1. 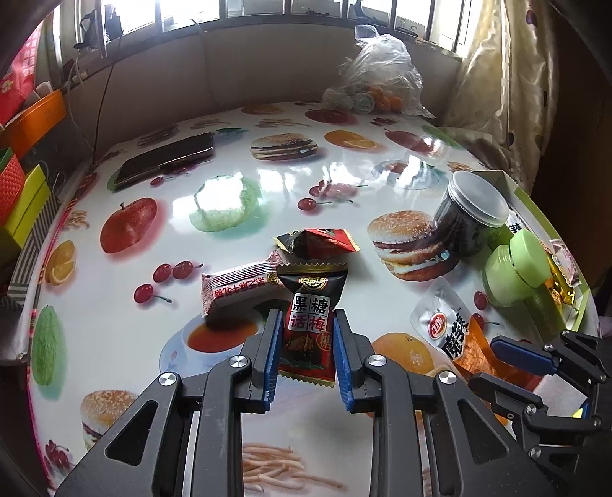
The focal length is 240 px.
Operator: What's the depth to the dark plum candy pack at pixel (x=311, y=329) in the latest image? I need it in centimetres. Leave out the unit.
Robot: 10.8
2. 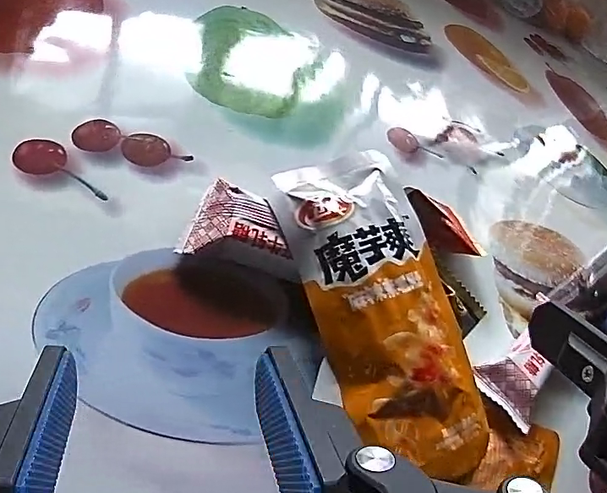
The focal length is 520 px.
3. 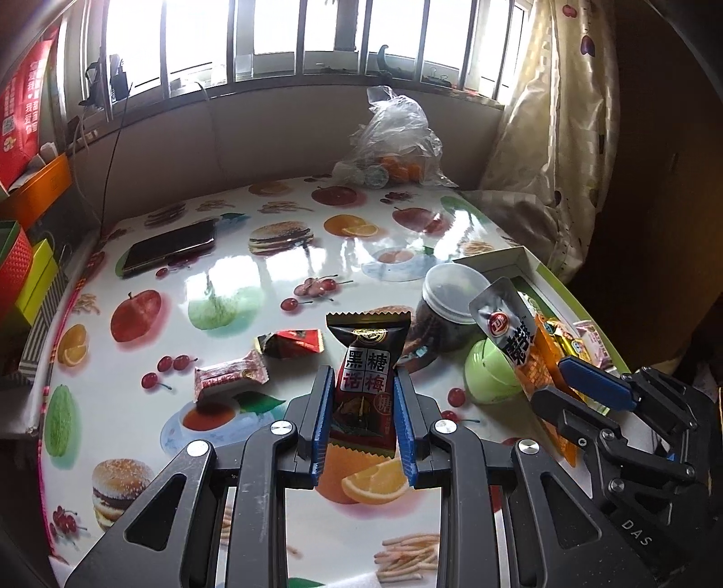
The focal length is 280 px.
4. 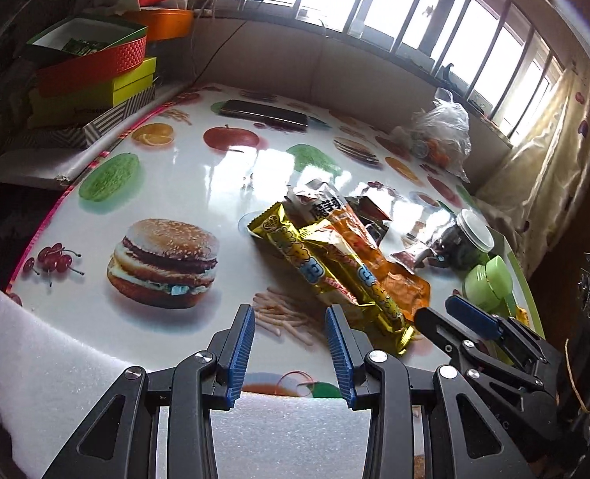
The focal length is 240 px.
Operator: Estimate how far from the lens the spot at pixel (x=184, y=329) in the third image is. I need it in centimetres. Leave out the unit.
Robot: 24.1
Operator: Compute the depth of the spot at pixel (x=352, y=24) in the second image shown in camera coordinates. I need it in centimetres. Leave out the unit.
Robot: 29.2
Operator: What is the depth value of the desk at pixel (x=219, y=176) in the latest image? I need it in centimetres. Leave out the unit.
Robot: 23.9
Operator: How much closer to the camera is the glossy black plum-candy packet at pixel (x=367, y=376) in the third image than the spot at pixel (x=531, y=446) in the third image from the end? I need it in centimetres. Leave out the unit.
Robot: 6.2
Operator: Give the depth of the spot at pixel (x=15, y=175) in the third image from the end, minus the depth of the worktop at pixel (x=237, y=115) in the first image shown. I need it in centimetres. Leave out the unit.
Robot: -20.6
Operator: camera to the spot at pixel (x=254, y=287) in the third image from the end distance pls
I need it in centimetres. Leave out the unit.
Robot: 16.9
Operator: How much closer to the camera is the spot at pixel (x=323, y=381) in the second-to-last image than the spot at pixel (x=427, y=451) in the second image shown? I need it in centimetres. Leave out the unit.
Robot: 4.5
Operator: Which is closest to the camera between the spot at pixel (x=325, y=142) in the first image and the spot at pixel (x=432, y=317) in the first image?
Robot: spot at pixel (x=432, y=317) in the first image
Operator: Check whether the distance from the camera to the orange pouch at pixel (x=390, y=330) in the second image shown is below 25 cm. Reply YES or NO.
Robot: YES
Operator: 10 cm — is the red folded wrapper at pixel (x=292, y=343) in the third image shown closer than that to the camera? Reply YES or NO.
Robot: NO
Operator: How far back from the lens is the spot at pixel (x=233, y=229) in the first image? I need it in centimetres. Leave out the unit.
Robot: 19.3
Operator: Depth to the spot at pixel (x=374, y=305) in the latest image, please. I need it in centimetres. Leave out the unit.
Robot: 16.2
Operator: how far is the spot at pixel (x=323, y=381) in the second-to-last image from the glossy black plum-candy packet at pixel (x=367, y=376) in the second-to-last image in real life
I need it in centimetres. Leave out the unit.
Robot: 1.9
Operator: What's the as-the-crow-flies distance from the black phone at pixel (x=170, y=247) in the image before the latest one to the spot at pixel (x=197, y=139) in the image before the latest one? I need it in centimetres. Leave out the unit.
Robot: 24.2
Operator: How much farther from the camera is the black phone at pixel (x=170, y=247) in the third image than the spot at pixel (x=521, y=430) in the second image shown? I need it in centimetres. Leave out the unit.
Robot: 14.0
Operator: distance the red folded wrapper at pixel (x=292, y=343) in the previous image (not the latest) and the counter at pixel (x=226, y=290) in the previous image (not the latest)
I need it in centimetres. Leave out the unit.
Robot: 11.7
